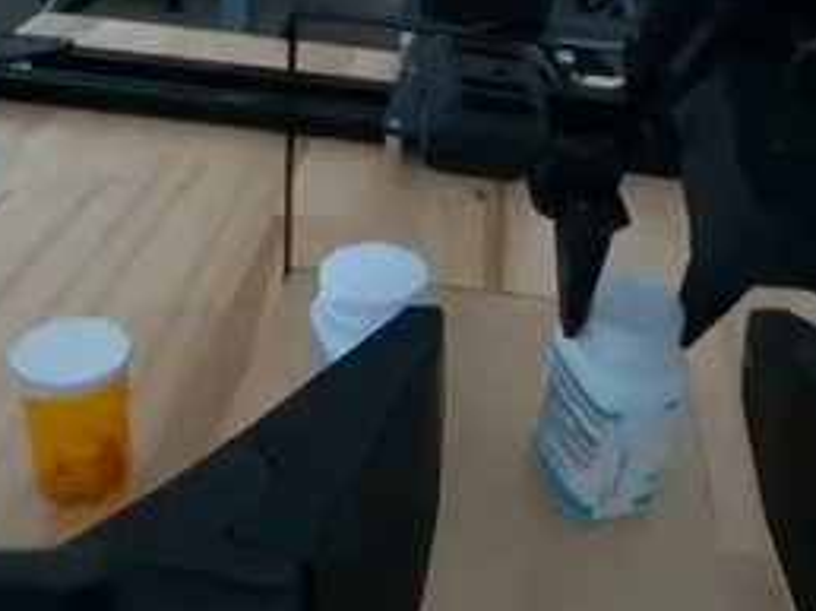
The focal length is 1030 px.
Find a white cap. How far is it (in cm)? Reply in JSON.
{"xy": [64, 356], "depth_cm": 40.8}
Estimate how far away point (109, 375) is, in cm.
40.5
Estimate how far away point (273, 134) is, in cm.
75.9
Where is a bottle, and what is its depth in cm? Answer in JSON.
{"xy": [615, 397], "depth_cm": 36.0}
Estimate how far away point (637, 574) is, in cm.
37.6
